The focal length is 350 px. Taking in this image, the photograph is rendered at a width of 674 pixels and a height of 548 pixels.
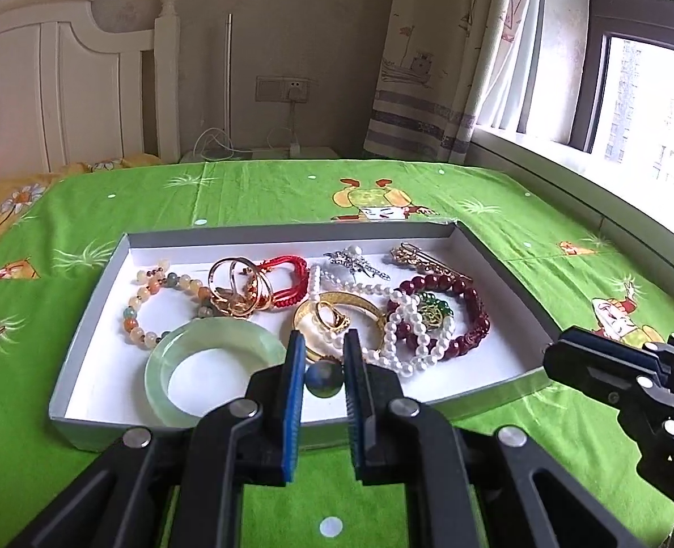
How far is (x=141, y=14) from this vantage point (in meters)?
0.754

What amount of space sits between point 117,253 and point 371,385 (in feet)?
0.716

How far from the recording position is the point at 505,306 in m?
0.244

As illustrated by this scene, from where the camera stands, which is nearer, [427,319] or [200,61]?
[427,319]

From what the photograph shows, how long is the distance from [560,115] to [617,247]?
0.609m

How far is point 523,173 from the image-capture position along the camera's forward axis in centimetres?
58.3

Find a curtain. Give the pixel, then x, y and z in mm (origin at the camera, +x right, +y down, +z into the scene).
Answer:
(462,24), at (317, -606, 660)

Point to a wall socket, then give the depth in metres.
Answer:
(284, 89), 1.039 metres

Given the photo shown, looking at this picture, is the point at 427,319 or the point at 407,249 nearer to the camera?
the point at 427,319

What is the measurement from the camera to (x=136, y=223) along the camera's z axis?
1.049 feet

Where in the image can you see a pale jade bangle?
(212,371)

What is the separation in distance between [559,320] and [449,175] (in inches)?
13.60

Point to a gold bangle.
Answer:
(334, 316)

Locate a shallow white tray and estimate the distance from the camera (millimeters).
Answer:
[99, 337], 180 millimeters

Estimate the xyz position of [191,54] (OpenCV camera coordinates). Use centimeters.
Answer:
(-46.2, -69.7, 88.4)

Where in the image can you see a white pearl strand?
[422, 337]

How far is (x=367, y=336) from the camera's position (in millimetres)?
221

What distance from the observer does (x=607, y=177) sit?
50.1cm

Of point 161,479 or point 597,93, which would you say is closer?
point 161,479

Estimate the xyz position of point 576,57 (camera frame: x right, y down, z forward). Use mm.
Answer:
(687, -596, 672)

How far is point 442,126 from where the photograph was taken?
81.0cm

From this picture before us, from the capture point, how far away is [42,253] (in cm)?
25.2

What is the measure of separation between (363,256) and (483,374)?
0.138 m
